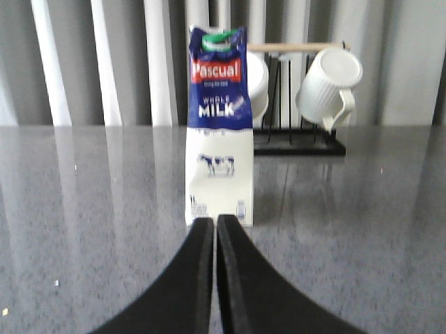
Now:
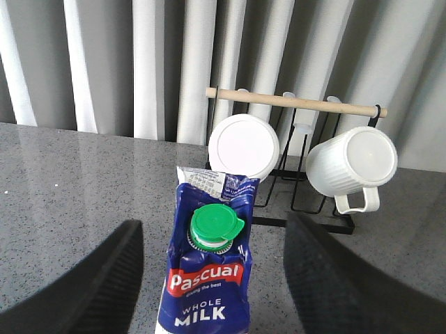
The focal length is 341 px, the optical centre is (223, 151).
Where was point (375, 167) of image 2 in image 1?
[345, 73]
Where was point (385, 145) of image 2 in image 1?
[350, 60]
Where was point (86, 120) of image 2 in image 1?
[112, 115]
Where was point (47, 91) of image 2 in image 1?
[79, 93]
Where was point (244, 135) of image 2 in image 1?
hidden
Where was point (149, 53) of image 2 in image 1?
[160, 45]
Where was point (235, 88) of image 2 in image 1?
hidden
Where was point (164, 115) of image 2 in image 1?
[175, 100]
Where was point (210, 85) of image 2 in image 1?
hidden
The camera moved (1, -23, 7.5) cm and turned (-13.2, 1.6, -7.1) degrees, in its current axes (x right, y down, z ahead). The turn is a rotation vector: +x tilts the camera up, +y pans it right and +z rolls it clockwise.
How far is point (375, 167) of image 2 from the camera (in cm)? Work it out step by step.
In image 1: (345, 73)
Lens distortion: small
Without the rotation = (345, 73) rotated by (13.2, -1.6, 7.1) degrees = (358, 3)
Shift in y = 3 - 167 = -164 px
Pixels from centre = 3 - 151 = -148 px
Depth = (focal length × move down - pixels from centre × move ahead) / shift = (341 × (-23) - (-148) × 7.5) / (-164) = (-7843 - (-1110)) / (-164) = -6733 / (-164) = 41.1 cm
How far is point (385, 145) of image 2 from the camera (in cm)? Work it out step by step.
In image 1: (350, 60)
Lens distortion: small
Without the rotation = (350, 60) rotated by (13.2, -1.6, 7.1) degrees = (366, -12)
Shift in y = -12 - 145 = -157 px
Pixels from centre = -12 - 151 = -163 px
Depth = (focal length × move down - pixels from centre × move ahead) / shift = (341 × (-23) - (-163) × 7.5) / (-157) = (-7843 - (-1222.5)) / (-157) = -6620.5 / (-157) = 42.2 cm
